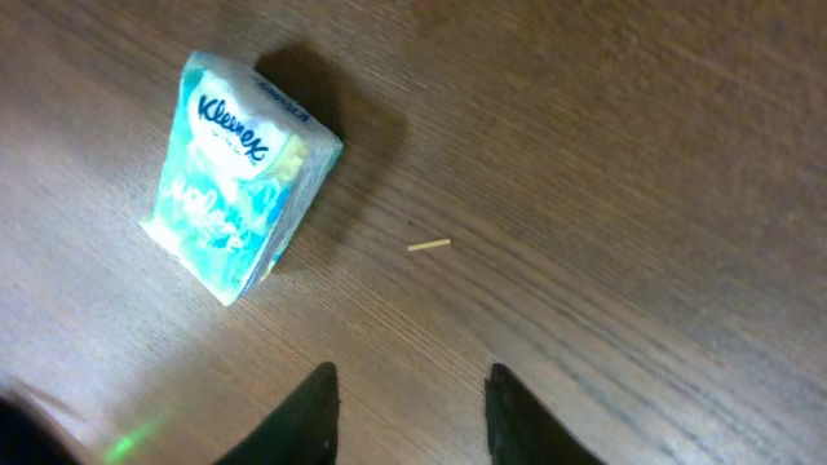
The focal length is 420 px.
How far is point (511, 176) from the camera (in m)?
0.133
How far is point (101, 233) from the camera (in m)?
0.222
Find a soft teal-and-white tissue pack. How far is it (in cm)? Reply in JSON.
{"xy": [253, 153], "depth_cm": 12.0}
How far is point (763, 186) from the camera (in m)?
0.109
